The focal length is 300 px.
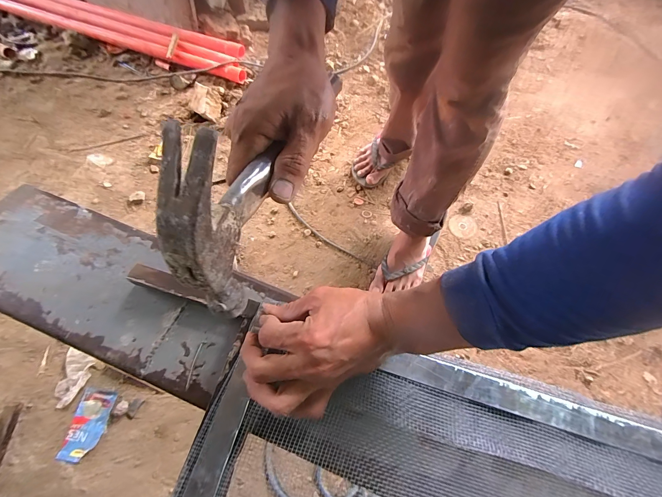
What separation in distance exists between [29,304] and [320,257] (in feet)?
1.882

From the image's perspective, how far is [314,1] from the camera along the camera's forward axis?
0.259 m

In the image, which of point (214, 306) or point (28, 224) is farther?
point (28, 224)

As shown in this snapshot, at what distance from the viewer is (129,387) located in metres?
0.679

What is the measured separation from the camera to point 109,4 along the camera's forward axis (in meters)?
1.114

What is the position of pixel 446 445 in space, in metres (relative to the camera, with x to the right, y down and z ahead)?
(0.116, 0.199, 0.305)

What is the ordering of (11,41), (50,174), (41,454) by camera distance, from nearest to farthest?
(41,454), (50,174), (11,41)

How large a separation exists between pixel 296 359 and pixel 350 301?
71mm

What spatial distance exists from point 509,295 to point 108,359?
394 millimetres

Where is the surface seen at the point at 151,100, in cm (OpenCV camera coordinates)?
(-61.7, -50.9, 103.9)

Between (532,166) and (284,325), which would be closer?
(284,325)

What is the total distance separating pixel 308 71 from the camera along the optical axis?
247 millimetres

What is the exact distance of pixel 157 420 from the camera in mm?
651

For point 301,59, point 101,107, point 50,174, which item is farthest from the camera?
point 101,107

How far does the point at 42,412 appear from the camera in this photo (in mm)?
658

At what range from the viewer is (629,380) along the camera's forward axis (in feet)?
2.271

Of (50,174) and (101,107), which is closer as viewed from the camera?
(50,174)

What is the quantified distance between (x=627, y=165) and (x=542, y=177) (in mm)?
271

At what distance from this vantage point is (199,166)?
0.158 m

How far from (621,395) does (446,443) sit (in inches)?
26.01

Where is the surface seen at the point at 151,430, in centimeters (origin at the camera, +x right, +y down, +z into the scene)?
(-38.2, 38.7, 64.2)

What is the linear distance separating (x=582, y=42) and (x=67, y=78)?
1893 mm

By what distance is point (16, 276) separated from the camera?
0.359 meters
